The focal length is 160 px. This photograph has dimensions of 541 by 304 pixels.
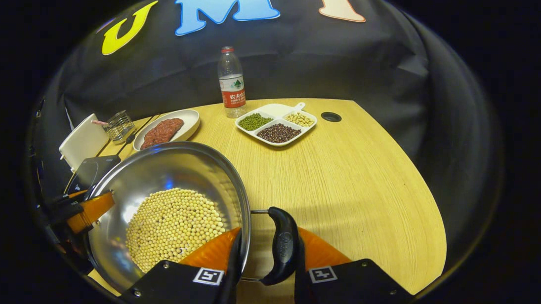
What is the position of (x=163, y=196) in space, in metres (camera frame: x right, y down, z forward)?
(-0.170, 0.077, 0.200)

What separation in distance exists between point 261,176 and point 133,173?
8.79 inches

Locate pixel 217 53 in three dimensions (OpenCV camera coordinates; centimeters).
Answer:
(-15.9, -35.7, 38.3)

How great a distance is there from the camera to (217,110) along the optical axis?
1.499ft

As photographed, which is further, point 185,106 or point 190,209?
point 185,106

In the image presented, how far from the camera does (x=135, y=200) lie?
18.1cm

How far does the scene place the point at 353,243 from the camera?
145 mm

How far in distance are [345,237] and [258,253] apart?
0.109m

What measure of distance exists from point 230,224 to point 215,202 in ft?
0.143

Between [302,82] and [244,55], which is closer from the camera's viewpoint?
[244,55]

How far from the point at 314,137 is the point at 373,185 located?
0.517ft

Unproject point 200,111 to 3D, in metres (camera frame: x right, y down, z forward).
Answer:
(-0.224, -0.153, 0.465)

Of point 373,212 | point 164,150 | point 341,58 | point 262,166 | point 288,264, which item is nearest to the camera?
point 288,264

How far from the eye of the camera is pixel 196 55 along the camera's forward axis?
37.6 cm

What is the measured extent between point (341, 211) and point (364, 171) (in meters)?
0.100

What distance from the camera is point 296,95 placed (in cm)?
49.1

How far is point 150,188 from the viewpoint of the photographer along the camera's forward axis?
0.202 metres

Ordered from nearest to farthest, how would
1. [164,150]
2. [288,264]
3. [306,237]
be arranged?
[288,264], [306,237], [164,150]

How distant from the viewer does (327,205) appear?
194 mm

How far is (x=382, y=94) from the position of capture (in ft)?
1.437

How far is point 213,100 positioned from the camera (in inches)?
19.56

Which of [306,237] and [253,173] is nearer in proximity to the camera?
[306,237]

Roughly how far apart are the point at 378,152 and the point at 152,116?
0.742m
